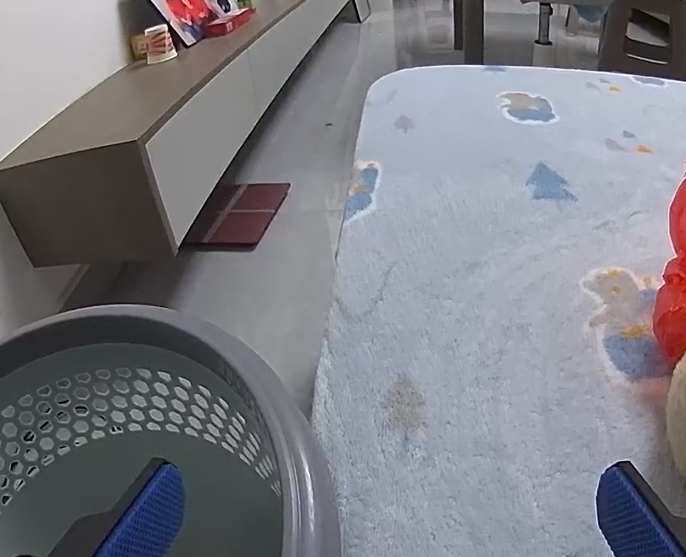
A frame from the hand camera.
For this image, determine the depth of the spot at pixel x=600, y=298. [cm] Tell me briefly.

The spot at pixel x=600, y=298 has a depth from the camera of 25.4 centimetres.

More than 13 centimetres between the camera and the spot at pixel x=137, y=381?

Yes

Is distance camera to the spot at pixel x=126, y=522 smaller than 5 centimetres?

No

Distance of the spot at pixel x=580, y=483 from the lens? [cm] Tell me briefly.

Along the camera's viewing axis, the spot at pixel x=580, y=483 is 17.4 centimetres out.

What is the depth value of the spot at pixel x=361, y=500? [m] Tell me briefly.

The spot at pixel x=361, y=500 sits 0.183 metres from the camera.

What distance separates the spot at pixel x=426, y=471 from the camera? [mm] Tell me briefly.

The distance between the lens and the spot at pixel x=426, y=471 is 190 millimetres.

